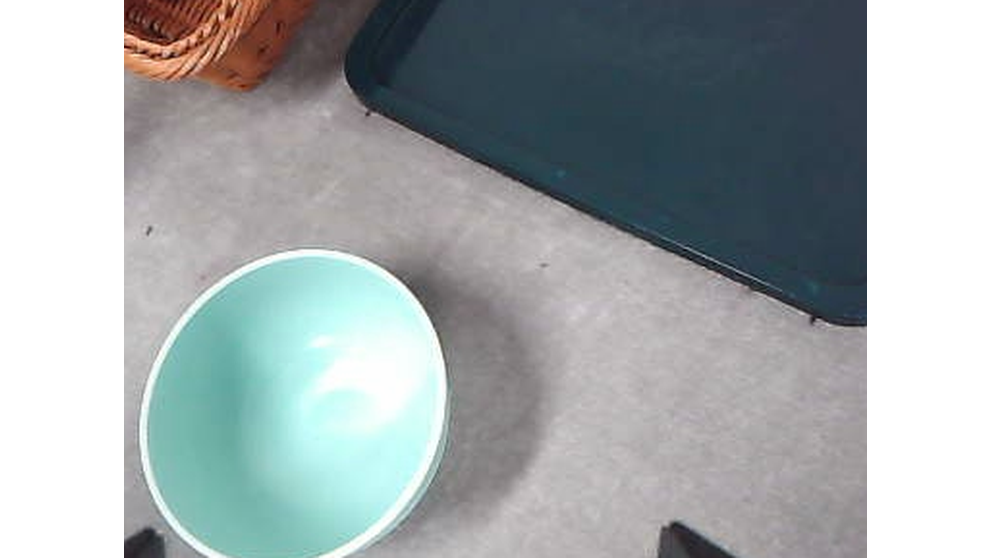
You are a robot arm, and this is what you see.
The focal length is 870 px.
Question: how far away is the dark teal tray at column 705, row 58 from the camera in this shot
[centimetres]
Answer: 36.4

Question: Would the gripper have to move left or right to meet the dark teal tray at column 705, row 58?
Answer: right

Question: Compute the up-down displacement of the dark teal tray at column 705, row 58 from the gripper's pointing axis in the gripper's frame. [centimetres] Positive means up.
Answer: +5.2

